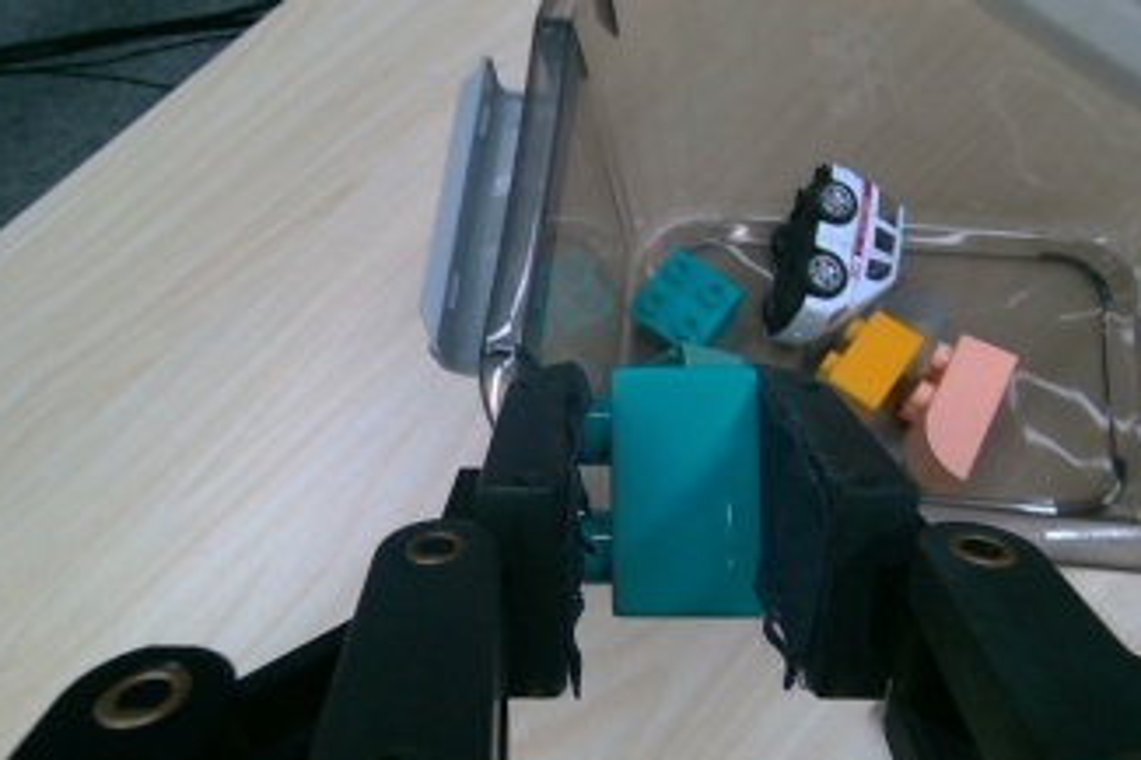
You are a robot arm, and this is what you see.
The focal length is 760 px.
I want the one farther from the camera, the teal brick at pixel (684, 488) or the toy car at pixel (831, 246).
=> the toy car
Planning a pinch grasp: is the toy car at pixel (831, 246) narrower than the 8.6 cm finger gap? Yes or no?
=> yes
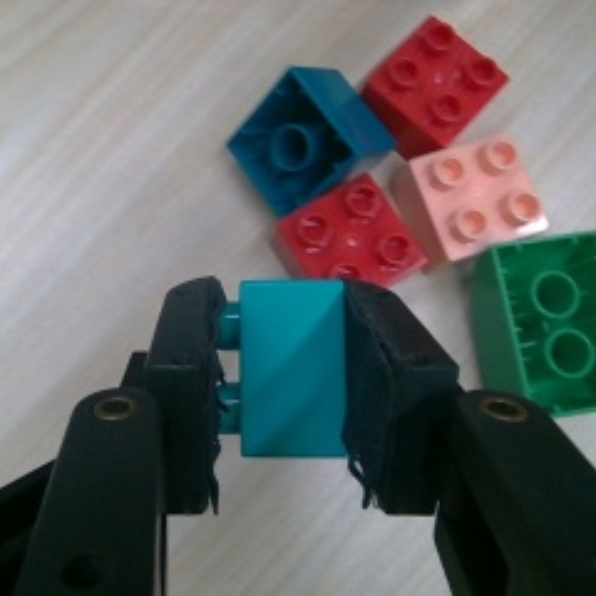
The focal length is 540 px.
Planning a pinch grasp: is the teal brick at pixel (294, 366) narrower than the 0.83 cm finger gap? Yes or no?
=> no
